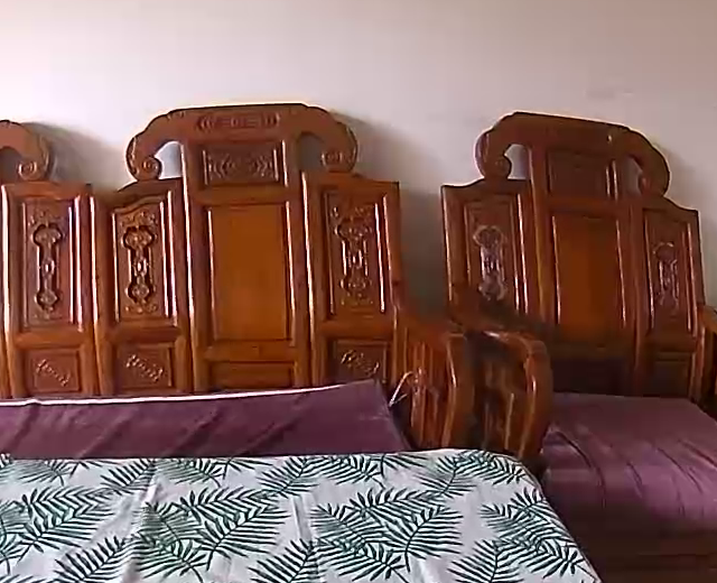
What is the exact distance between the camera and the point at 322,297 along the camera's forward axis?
5.150 feet

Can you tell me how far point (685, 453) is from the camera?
1.237 m

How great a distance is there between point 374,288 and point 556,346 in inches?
17.94

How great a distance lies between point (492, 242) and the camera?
1624 millimetres

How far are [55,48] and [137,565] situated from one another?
1.348 m

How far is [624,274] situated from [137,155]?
119.2 cm

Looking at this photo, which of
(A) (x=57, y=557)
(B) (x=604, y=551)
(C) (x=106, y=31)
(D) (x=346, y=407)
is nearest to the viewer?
(A) (x=57, y=557)

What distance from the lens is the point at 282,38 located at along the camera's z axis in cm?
158.0

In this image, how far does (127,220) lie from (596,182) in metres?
1.134

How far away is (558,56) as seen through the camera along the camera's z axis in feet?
5.417

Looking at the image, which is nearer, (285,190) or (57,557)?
(57,557)

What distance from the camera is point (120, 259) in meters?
1.528

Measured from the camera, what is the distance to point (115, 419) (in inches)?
52.27

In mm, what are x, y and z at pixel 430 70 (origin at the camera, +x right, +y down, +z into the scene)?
(199, -539, 1625)

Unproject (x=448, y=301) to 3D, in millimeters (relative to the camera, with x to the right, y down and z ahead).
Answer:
(210, 16, 1609)

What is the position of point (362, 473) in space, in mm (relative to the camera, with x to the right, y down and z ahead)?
(8, 234, 882)

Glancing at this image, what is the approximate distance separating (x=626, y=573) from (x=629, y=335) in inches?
28.44

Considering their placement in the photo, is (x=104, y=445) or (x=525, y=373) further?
(x=104, y=445)

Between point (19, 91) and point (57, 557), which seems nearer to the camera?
point (57, 557)

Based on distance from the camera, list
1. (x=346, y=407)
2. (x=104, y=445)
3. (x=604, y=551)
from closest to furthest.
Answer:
1. (x=604, y=551)
2. (x=104, y=445)
3. (x=346, y=407)

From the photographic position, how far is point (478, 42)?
1.628 m

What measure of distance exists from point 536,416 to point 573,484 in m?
0.146

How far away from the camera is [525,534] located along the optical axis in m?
0.746
